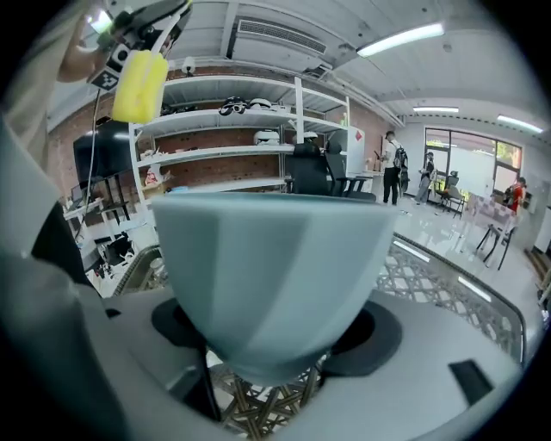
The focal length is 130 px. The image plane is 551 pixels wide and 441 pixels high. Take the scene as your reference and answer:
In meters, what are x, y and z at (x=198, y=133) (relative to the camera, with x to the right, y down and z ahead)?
(-1.124, -1.235, 1.556)

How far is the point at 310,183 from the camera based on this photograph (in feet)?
5.016

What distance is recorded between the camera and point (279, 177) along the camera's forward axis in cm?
217.7

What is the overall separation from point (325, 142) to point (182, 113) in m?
2.443

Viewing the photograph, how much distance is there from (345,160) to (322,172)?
0.868 metres

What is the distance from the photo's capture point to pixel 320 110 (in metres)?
2.000

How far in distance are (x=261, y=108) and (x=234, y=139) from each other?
696 mm

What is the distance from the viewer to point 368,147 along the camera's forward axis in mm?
2914

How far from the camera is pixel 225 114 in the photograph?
108.2 cm

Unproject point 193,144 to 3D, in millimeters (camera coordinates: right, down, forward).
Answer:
(-1203, -1086, 1584)

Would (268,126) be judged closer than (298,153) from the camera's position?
No

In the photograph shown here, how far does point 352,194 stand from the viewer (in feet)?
4.635

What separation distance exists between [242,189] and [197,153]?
3.423ft

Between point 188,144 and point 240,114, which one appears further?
point 188,144

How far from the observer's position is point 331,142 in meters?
1.456

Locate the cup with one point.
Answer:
(271, 267)

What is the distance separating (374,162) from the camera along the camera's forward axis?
267.6cm

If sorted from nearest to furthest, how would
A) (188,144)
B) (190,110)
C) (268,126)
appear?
(190,110), (188,144), (268,126)
